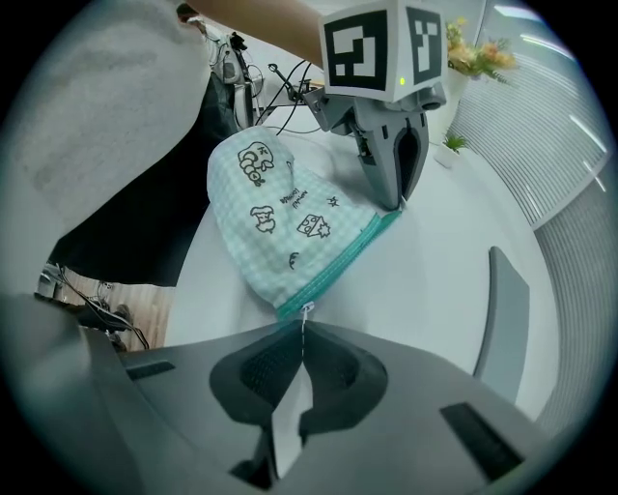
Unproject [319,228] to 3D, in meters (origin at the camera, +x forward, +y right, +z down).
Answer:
(0.124, 0.011, -0.017)

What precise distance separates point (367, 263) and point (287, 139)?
29.0 centimetres

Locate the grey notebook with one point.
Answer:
(507,291)

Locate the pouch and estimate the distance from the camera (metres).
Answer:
(276,228), 0.111 metres

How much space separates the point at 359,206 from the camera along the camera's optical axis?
0.14 metres

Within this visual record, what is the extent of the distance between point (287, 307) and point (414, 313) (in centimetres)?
12.2

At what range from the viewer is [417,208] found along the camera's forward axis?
0.18m

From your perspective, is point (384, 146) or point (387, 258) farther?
point (387, 258)

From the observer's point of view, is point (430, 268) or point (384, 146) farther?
point (430, 268)

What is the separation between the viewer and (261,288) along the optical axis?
0.349 ft

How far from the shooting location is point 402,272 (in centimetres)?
13.5

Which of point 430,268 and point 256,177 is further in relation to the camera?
point 430,268

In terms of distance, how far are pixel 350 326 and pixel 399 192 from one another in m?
0.15

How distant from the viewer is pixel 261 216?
0.11 metres

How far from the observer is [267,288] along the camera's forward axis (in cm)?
10.6

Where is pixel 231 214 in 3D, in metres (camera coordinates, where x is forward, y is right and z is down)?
(0.112, -0.063, -0.029)

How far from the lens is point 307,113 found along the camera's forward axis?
34.7cm

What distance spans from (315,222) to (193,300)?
5.67 inches

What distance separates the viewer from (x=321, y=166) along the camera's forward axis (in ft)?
0.71
